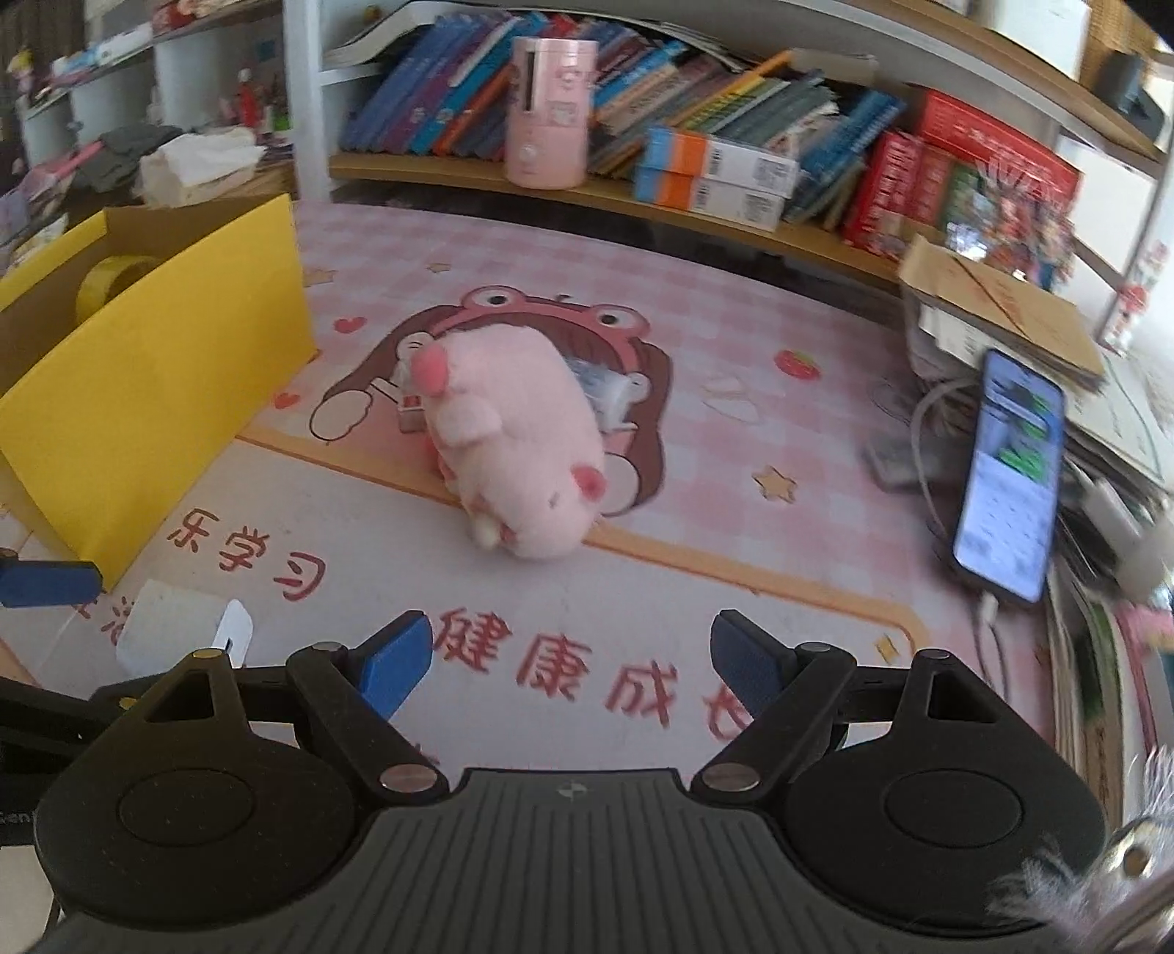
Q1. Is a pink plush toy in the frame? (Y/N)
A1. Y

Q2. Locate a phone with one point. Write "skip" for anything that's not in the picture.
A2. (1009, 469)

